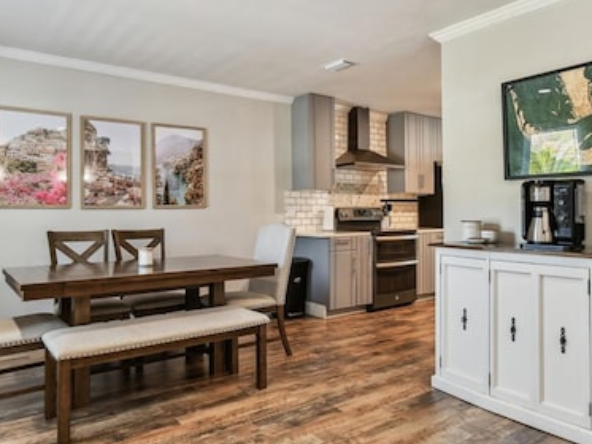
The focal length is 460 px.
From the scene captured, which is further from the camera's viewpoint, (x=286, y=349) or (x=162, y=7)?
(x=286, y=349)

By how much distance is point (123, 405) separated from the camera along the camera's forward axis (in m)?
2.83

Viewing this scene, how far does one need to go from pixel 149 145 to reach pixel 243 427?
296cm

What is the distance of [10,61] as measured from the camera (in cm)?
375

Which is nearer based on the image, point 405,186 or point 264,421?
point 264,421

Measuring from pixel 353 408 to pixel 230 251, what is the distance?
264cm

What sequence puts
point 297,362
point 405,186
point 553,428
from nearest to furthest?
point 553,428 → point 297,362 → point 405,186

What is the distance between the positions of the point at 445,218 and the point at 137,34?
2770 mm

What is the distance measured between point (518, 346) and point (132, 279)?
2.32 meters

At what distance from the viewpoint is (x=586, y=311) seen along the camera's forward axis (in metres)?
2.44

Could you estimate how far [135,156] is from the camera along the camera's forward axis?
4437 millimetres

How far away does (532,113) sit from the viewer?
119 inches

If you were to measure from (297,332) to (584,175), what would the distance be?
282 cm

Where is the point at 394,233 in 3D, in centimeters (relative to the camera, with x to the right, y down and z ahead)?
(119, 14, 570)

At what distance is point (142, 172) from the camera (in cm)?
448

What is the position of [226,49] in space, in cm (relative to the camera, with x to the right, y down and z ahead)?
(-60, -147, 386)

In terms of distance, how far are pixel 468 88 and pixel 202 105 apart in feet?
8.95

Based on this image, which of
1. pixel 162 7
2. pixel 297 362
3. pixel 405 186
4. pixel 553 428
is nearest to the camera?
pixel 553 428

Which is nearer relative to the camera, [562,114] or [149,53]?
[562,114]

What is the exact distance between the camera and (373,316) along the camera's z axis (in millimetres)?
5291

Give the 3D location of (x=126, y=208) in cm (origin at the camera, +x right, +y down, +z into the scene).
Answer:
(-164, -13, 439)

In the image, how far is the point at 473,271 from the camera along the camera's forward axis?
2950 millimetres

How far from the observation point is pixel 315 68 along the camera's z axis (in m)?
4.44
